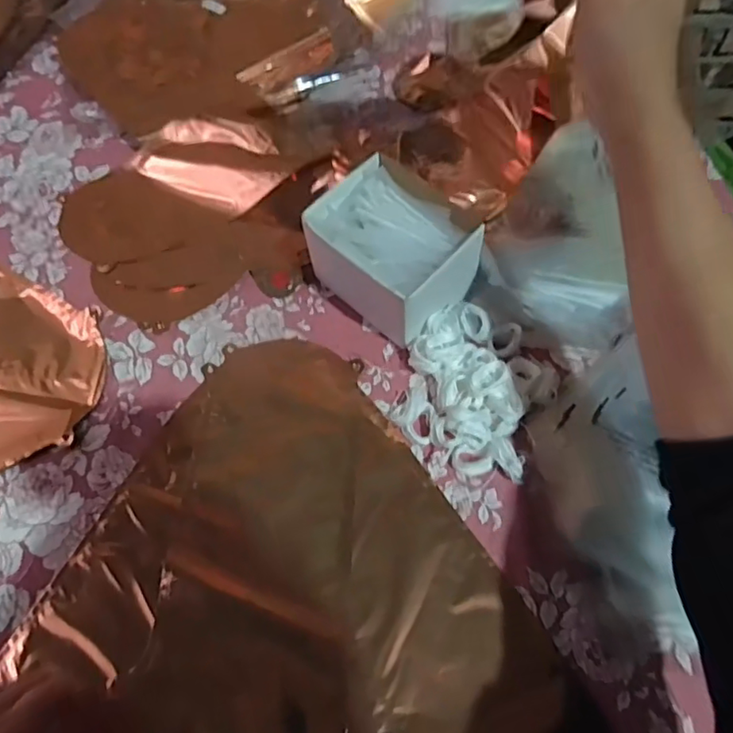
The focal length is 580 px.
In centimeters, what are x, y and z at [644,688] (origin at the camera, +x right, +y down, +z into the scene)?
(17.7, 20.5, 35.1)

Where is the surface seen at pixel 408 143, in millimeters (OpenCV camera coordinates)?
(44, -229, 624)

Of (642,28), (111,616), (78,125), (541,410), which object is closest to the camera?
(642,28)

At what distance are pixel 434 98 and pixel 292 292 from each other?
1.024 feet

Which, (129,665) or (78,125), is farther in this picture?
(78,125)

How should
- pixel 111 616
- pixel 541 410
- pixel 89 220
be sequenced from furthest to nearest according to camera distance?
1. pixel 89 220
2. pixel 541 410
3. pixel 111 616

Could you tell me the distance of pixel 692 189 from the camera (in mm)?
325

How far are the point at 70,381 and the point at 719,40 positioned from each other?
122.6 cm

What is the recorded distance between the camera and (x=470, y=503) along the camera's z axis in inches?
16.52

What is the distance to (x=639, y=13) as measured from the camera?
32.9 cm

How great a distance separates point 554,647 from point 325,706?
0.154 m

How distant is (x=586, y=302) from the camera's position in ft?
1.689

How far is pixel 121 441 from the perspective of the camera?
0.436m

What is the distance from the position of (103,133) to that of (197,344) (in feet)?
0.958

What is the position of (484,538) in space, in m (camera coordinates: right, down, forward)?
(0.085, 0.124, 0.405)

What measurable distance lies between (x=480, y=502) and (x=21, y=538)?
327mm

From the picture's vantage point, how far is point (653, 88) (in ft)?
1.104

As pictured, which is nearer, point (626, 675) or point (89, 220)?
point (626, 675)

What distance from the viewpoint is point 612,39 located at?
0.336 metres

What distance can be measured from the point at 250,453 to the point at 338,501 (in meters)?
0.077

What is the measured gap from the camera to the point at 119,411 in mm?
449

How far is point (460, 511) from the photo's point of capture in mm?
416

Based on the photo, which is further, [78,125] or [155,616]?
[78,125]
